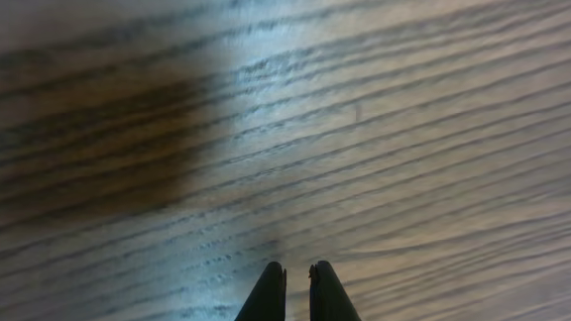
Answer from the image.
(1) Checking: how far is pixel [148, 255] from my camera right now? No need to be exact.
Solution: approx. 4 inches
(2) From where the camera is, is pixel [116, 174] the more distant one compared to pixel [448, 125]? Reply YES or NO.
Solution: NO
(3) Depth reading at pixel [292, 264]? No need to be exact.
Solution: approx. 5 inches
